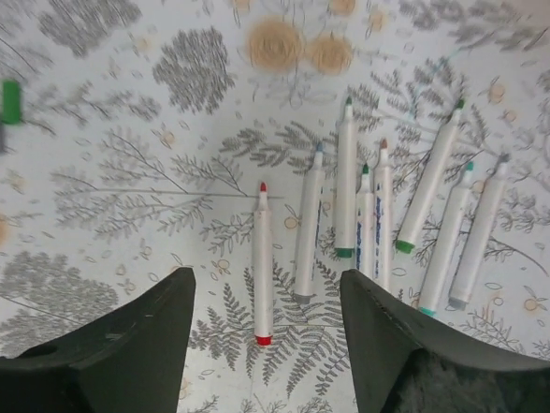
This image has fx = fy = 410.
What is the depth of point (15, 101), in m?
0.292
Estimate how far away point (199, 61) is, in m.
0.293
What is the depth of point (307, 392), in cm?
28.6
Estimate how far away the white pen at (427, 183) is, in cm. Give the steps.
Physical size ≈ 11.3 cm
Edge pixels: (402, 252), (459, 101)
Size in pixels = √((459 - 402)² + (252 - 101)²) = 161 px
Distance = focal length · physical size / size in pixels = 410 · 11.3 / 161 = 28.8 cm
